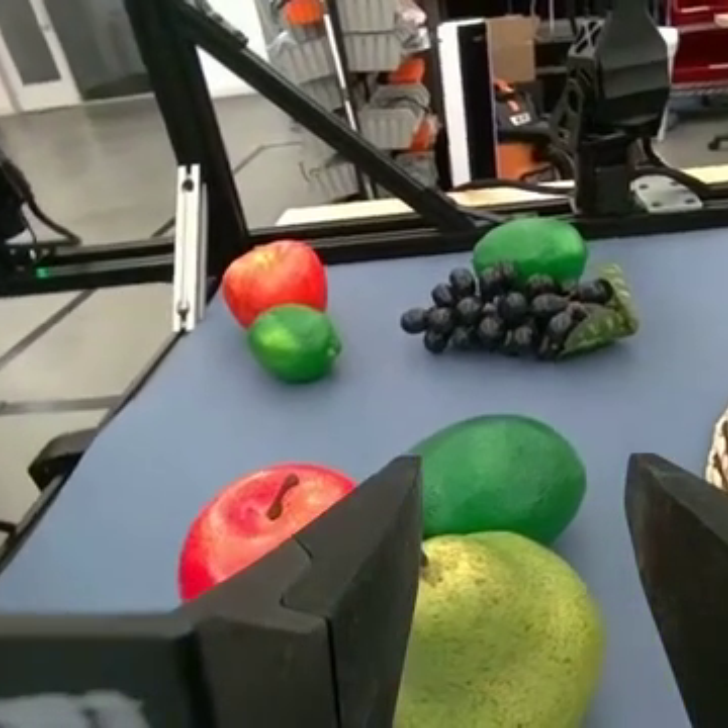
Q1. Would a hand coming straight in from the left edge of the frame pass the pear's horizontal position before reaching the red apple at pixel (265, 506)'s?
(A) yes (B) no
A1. B

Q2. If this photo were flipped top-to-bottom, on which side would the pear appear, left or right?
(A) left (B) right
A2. B

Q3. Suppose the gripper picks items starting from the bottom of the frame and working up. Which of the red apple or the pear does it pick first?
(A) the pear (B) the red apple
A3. A

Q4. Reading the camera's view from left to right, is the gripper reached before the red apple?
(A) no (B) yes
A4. A

